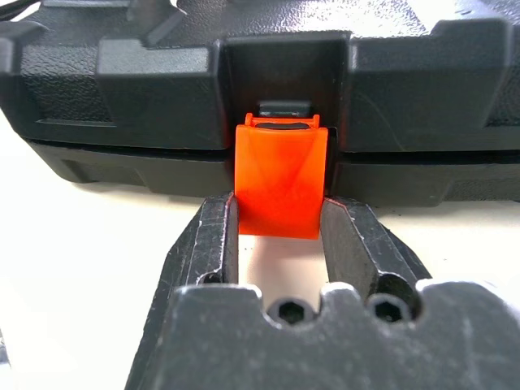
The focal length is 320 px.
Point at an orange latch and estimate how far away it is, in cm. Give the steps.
Pixel: (280, 154)
Edge pixels: (278, 235), (282, 118)
Size in pixels = √((282 - 278)² + (235 - 118)²) = 117 px
True size ≈ 3.7 cm
Depth = focal length × true size / size in pixels = 320 × 3.7 / 117 = 10.1 cm
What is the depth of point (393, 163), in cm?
9.6
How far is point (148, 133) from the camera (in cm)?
10.0
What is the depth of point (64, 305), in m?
0.110
